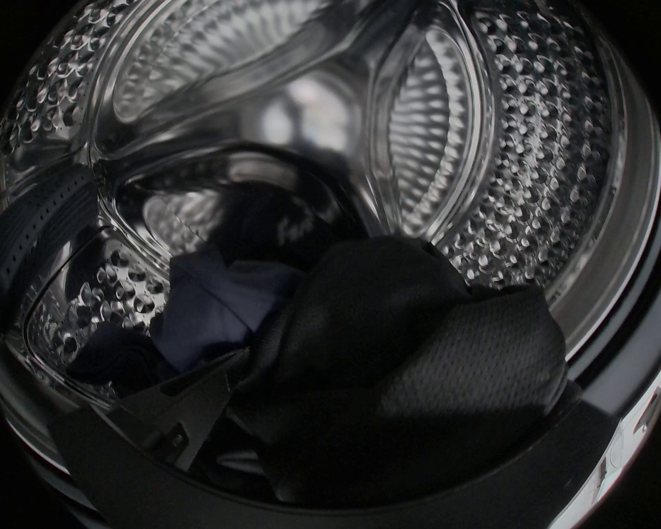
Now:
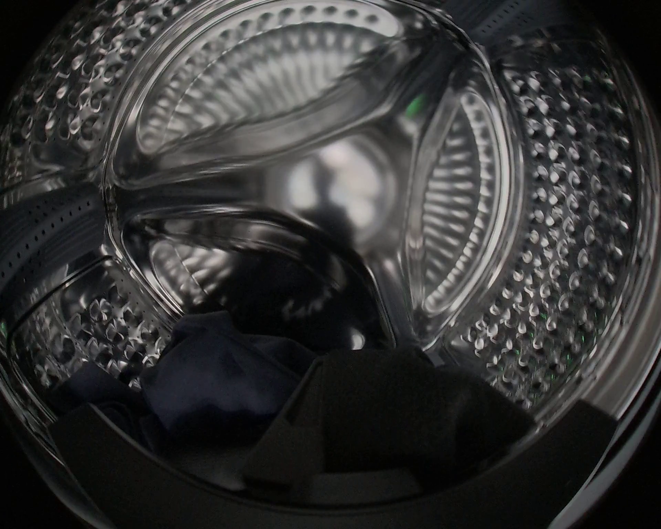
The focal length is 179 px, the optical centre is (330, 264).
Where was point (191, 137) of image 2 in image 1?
[165, 100]
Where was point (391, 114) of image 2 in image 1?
[356, 51]
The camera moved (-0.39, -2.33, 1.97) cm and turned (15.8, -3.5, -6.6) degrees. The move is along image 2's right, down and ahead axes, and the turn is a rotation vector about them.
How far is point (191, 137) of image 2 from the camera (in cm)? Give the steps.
In image 1: (165, 100)
Lens distortion: too large to triangulate
Estimated depth ≈ 10.2 cm
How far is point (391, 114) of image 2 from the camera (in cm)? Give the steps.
In image 1: (356, 51)
Lens distortion: too large to triangulate
Estimated depth ≈ 10.4 cm
